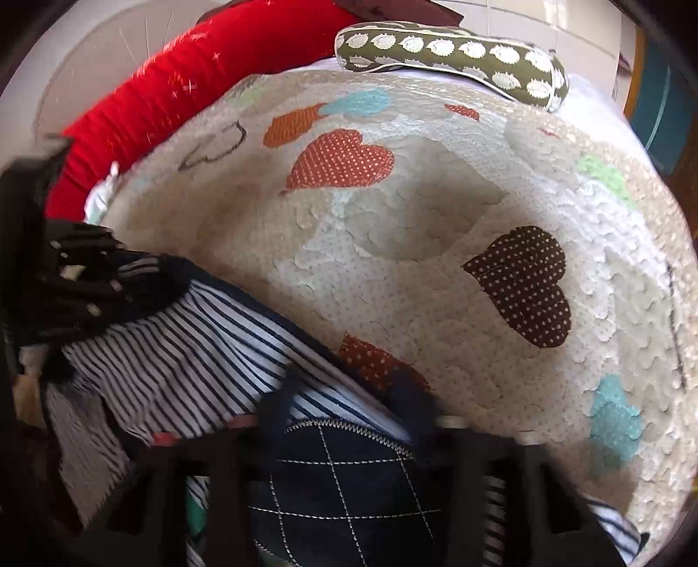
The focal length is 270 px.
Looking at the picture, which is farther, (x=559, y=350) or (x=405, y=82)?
(x=405, y=82)

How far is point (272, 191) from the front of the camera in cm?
20.0

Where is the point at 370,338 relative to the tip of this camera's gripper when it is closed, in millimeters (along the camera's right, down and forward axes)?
(12, -17, 5)

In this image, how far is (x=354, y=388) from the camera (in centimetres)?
11.0

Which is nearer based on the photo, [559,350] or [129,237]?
[559,350]

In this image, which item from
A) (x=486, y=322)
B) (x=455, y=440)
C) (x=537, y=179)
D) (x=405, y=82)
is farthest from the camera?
(x=405, y=82)

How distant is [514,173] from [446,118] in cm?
10.0

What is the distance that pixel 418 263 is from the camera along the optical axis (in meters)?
0.149

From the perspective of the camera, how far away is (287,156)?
22.2 centimetres

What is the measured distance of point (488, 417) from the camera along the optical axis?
10.4 centimetres

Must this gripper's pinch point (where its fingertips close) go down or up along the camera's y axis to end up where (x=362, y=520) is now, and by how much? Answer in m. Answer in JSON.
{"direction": "down", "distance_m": 0.055}

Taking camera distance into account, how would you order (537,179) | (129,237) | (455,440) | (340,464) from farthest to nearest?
1. (129,237)
2. (537,179)
3. (340,464)
4. (455,440)

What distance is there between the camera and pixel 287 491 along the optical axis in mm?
92

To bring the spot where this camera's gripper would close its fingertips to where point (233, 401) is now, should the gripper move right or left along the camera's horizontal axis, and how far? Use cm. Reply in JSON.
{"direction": "left", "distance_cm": 5.8}

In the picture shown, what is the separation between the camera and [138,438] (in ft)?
0.346

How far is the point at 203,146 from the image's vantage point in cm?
29.8

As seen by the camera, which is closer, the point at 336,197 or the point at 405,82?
the point at 336,197

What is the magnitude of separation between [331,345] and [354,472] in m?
0.064

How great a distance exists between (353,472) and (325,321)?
3.07 inches

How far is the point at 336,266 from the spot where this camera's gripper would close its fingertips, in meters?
0.063

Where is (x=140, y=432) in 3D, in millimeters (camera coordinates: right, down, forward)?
(-119, 77, 108)

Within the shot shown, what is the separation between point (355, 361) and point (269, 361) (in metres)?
0.042

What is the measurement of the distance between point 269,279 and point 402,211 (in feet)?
0.316

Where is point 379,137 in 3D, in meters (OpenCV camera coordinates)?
(0.032, -0.148, 0.209)

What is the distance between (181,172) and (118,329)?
225mm

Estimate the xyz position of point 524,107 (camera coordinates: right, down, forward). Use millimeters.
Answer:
(245, -263, 230)

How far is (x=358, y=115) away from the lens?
23.6 cm
